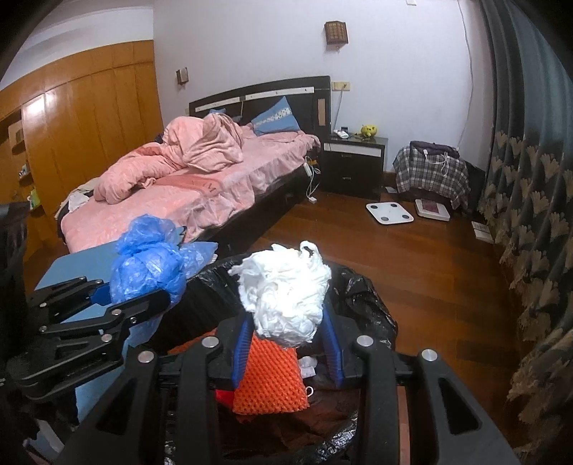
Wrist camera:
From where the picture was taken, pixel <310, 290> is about ten centimetres away.
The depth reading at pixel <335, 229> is one hundred thirty-eight centimetres.
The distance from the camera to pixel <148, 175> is one hundred six centimetres.
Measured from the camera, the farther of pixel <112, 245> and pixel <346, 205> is pixel <346, 205>.
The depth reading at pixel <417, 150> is one hundred thirty-four centimetres.
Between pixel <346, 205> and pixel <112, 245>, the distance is one hundred fifty-one centimetres.
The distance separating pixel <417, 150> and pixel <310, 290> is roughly one hundred seventy-four centimetres.
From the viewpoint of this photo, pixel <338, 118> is one hundred seventy-five centimetres away.
